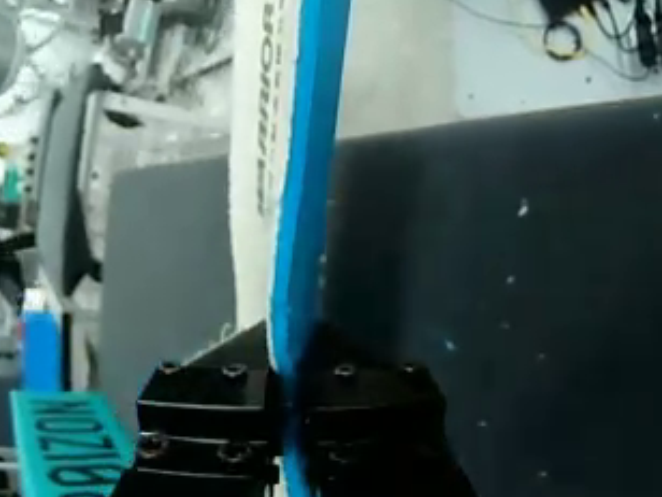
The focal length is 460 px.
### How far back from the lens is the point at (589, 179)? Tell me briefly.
From where the picture was taken, the point at (589, 179) is about 15.2 cm away.

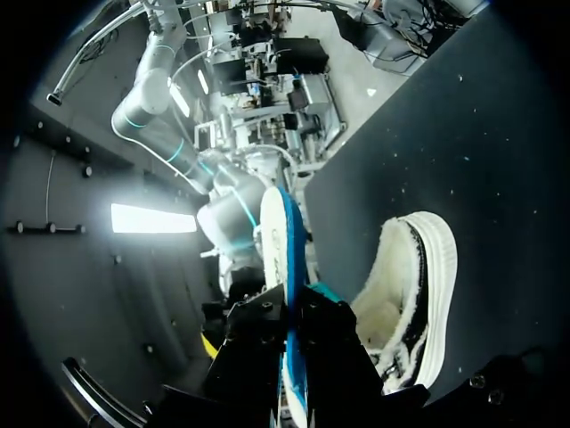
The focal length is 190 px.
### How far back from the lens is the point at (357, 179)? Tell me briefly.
From where the picture was taken, the point at (357, 179) is about 29.9 cm away.

